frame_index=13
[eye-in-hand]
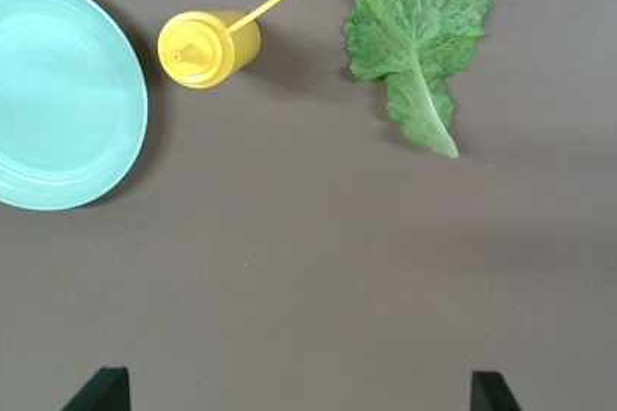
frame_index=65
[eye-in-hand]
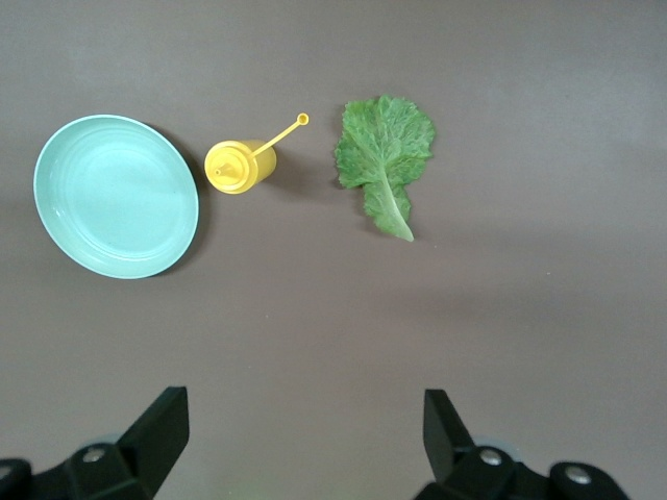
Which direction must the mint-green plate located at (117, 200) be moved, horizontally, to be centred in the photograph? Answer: Right
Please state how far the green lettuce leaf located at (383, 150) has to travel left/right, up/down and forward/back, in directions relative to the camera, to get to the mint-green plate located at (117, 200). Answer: Left by 327 mm, down by 54 mm and forward by 31 mm
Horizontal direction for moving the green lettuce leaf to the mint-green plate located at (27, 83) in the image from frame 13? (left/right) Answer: Left
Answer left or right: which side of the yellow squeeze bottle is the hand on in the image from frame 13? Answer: Right
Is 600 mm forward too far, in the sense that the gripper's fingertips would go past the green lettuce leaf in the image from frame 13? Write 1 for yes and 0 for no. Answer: 1
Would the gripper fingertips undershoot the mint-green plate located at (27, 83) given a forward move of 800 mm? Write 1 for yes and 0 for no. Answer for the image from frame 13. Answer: 0
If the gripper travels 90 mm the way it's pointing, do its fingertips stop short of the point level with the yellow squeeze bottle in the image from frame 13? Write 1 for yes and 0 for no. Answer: 1
